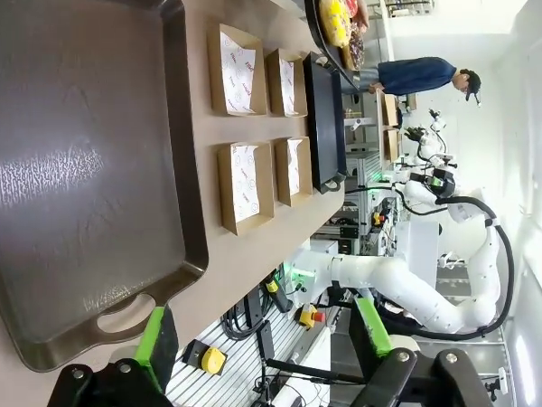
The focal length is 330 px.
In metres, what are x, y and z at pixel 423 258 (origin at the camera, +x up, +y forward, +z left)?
(-0.450, 2.466, -1.250)

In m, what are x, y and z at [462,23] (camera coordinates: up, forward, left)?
(2.236, 3.121, -2.376)

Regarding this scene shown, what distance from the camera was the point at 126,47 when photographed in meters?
0.326

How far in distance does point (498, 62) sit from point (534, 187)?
1691mm

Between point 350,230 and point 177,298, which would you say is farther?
point 350,230

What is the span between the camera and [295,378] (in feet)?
3.321

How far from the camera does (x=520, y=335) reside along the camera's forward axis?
2641 millimetres

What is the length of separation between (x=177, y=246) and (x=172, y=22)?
0.299m

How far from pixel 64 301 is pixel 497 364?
421.4cm

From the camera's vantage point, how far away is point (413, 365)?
8.2cm

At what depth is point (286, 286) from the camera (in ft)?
3.516

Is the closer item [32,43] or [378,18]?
[32,43]

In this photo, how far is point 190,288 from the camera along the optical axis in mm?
448

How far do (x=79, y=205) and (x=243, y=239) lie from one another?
32.6cm

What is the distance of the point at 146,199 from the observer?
0.373m

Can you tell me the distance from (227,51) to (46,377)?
529mm

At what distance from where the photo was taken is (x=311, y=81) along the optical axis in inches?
31.46

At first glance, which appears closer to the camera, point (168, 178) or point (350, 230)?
point (168, 178)

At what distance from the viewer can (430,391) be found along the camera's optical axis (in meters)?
0.079

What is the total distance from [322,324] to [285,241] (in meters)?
0.776

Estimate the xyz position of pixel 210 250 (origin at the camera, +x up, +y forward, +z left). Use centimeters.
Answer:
(-7.3, 49.3, 9.2)

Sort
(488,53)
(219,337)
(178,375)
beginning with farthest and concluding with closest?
1. (488,53)
2. (219,337)
3. (178,375)

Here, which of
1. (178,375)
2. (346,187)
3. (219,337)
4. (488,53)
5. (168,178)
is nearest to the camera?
(168,178)
